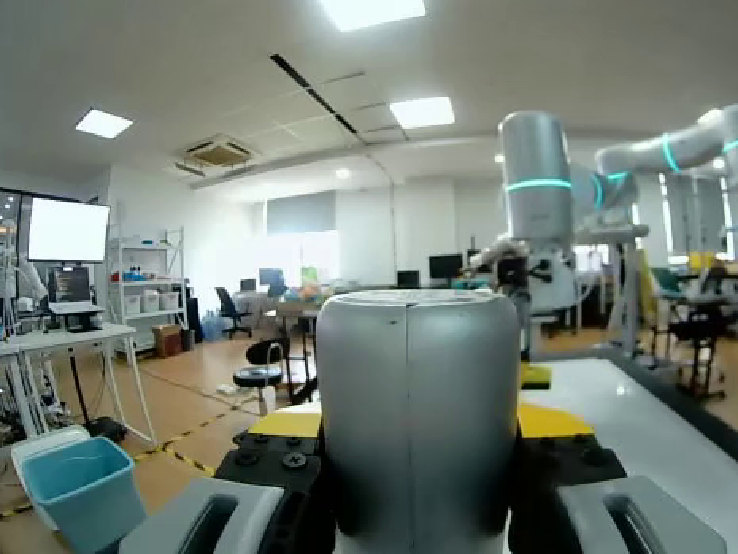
how far past the spot at (622, 232) is the spot at (570, 137), depth-wise
(1) 10.3 feet (2) 5.4 feet
Answer:
(2)
Which has more distance from the camera: the spot at (213, 13) or the spot at (265, 194)?
(1) the spot at (265, 194) (2) the spot at (213, 13)
Answer:
(1)
Measure how far the spot at (622, 232) and the spot at (570, 137) are from each other.
(1) 41.7 feet (2) 23.7 feet (3) 13.5 feet (4) 7.7 feet
Answer:
(4)
Quick one: depth of the spot at (246, 337)?
(1) 16.5 feet (2) 24.7 feet (3) 36.9 feet
Answer:
(1)
At what distance from the camera does the spot at (697, 234) appear?
(1) 4.5 feet (2) 2.2 feet (3) 1.1 feet (4) 9.4 feet
Answer:
(4)
From the camera, how far is the spot at (402, 253)?
(1) 27.4 feet (2) 16.3 feet
Answer:
(2)
